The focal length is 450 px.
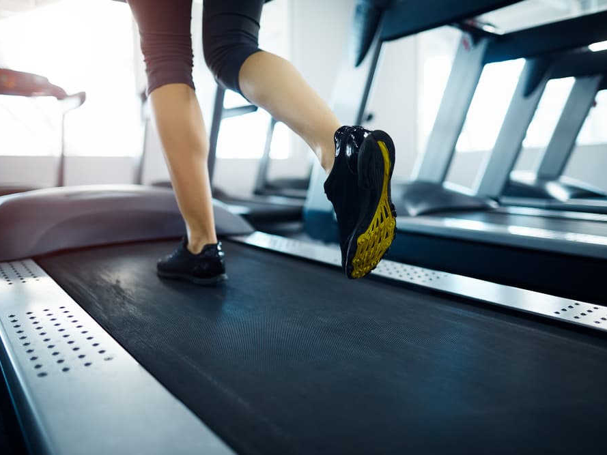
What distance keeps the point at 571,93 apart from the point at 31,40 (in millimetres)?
4258

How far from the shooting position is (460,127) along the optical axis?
2.75 metres

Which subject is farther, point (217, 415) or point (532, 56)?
point (532, 56)

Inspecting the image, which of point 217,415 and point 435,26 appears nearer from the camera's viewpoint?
point 217,415

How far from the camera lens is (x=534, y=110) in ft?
10.2

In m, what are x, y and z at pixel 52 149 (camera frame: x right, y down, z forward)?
(-2.05, -0.64, 3.68)

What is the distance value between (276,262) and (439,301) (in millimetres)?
578

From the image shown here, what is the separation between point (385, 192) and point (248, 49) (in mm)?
415

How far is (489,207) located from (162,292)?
198 centimetres

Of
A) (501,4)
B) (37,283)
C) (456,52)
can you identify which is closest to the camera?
(37,283)

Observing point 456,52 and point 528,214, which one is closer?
point 528,214

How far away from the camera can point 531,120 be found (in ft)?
10.3

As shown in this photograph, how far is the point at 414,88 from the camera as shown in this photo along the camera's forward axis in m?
6.11

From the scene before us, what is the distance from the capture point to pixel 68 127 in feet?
12.4

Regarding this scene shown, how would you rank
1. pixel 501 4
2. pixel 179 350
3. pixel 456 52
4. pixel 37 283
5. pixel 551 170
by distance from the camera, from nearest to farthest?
pixel 179 350 < pixel 37 283 < pixel 501 4 < pixel 456 52 < pixel 551 170

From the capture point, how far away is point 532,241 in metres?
1.49

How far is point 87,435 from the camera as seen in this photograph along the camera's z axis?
0.47 meters

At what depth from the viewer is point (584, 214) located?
2273 millimetres

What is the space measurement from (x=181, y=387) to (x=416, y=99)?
6084 mm

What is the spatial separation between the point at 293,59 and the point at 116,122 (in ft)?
7.25

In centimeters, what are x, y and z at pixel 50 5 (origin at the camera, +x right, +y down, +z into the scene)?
(-190, -167, 337)

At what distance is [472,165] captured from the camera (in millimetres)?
5085

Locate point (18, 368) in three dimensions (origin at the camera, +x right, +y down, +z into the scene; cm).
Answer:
(-40, 20, 62)
